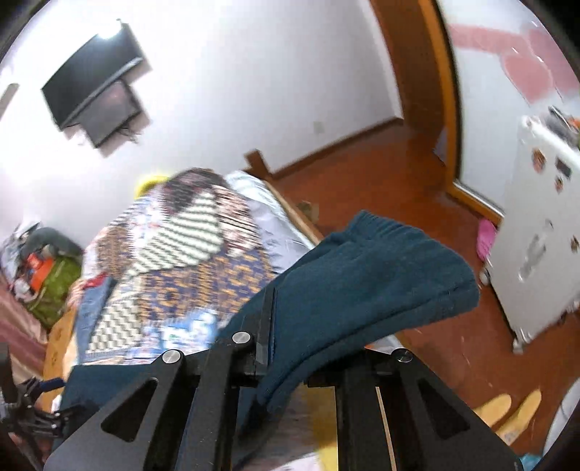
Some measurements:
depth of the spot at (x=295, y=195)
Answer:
Approximately 145.6 centimetres
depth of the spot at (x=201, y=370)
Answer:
Approximately 6.9 centimetres
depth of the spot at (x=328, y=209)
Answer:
Approximately 124.4 centimetres
